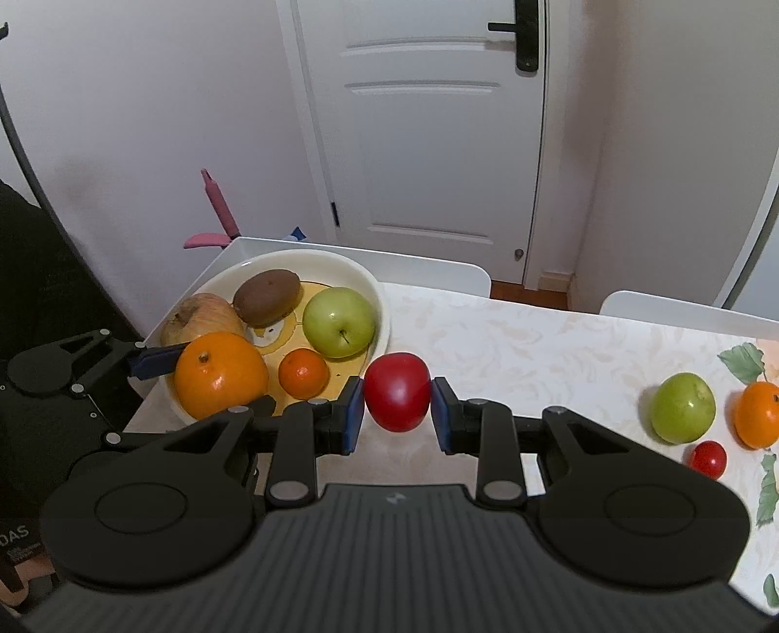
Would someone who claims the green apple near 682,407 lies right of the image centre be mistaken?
no
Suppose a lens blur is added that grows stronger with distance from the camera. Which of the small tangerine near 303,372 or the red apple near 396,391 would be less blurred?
the red apple
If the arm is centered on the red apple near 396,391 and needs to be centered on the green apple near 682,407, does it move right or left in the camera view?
right
